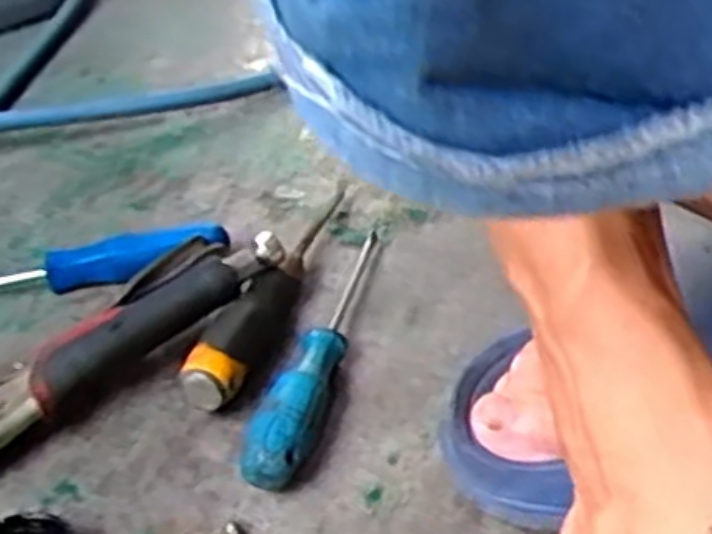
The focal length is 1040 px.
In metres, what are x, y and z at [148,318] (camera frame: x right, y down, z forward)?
(-0.101, 0.025, 0.521)

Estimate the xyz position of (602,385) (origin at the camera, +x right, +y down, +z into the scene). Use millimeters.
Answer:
(64, 31, 267)

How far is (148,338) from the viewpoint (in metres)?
0.521

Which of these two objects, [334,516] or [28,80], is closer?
[334,516]

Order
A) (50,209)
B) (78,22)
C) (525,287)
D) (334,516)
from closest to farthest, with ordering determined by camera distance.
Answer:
(525,287) < (334,516) < (50,209) < (78,22)

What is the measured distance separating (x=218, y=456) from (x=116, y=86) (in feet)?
1.432

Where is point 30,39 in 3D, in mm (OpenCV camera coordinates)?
(-268, -188, 890)

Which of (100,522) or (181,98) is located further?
(181,98)

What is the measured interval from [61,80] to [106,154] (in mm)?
146

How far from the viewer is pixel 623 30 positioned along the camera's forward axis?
0.143 m

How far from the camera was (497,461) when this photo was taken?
17.01 inches

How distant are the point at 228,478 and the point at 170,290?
0.363ft

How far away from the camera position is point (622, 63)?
14.9 centimetres

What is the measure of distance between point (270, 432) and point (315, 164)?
283 millimetres

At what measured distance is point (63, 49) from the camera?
0.893 m

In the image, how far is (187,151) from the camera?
73.0cm

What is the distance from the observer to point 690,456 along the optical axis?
0.257 metres

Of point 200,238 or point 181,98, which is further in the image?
point 181,98

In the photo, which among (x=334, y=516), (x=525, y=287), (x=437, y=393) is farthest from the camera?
(x=437, y=393)

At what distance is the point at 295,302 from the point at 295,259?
3.3 centimetres

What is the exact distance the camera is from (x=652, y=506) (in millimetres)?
260

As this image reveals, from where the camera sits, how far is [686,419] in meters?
0.258

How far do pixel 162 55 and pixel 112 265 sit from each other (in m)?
0.349
